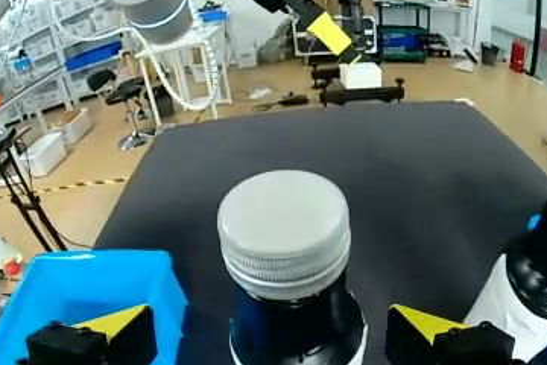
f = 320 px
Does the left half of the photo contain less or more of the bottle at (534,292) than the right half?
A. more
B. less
B
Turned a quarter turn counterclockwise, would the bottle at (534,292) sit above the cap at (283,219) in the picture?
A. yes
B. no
A
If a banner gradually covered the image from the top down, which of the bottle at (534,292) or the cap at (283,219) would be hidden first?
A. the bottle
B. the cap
B
